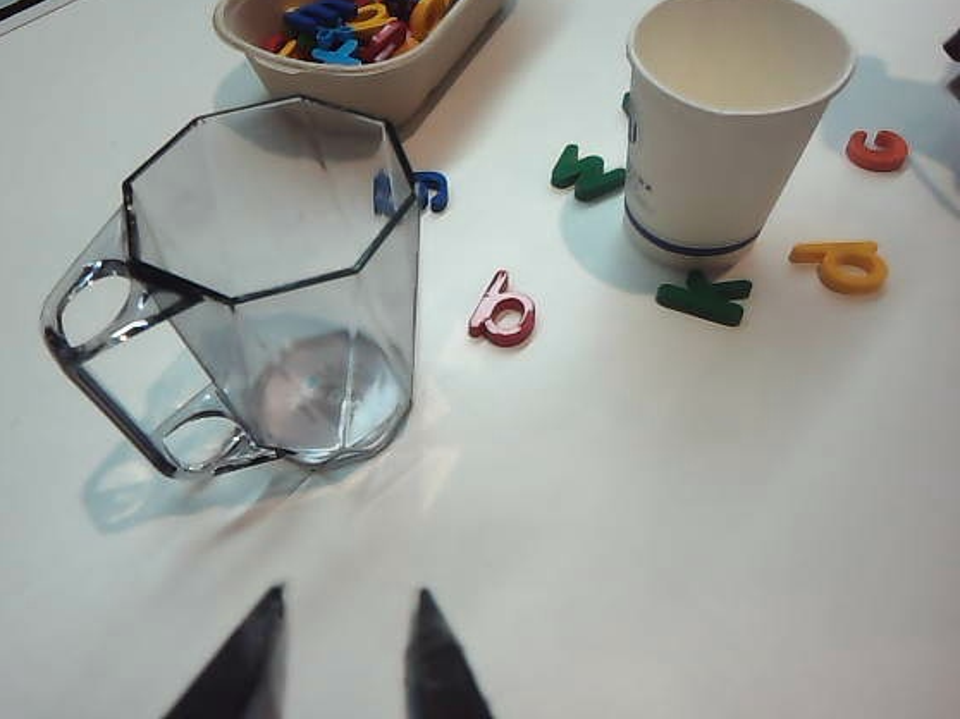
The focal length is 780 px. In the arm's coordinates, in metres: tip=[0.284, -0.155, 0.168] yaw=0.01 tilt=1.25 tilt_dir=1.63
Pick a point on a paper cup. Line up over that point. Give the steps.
Paper cup: pixel (726, 119)
Where the gripper would land: below the image
Error right in the image ~ 0.094 m
Error up in the image ~ 0.176 m
Image right, in the arm's axes = (cos(yaw), sin(yaw)) = (cos(0.01), sin(0.01)) = (1.000, 0.010)
Image up, in the arm's axes = (-sin(yaw), cos(yaw)) = (-0.010, 1.000)
Move = error right * image right + error up * image up = 0.094 * (1.000, 0.010) + 0.176 * (-0.010, 1.000) = (0.092, 0.177) m
Target = tip + move = (0.284, -0.155) + (0.092, 0.177) = (0.376, 0.022) m
Distance to move = sqrt(0.092**2 + 0.177**2) = 0.199 m
Lined up to begin with (within 0.02 m)? 0.199 >= 0.02, so no
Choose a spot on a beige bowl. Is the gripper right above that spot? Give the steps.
Beige bowl: pixel (425, 74)
Where the gripper would land: below the image
Error right in the image ~ -0.008 m
Error up in the image ~ 0.288 m
Image right, in the arm's axes = (cos(yaw), sin(yaw)) = (cos(0.01), sin(0.01)) = (1.000, 0.010)
Image up, in the arm's axes = (-sin(yaw), cos(yaw)) = (-0.010, 1.000)
Move = error right * image right + error up * image up = -0.008 * (1.000, 0.010) + 0.288 * (-0.010, 1.000) = (-0.011, 0.288) m
Target = tip + move = (0.284, -0.155) + (-0.011, 0.288) = (0.273, 0.133) m
Distance to move = sqrt((-0.011)**2 + 0.288**2) = 0.288 m
Lined up (within 0.02 m)? 0.288 >= 0.02, so no
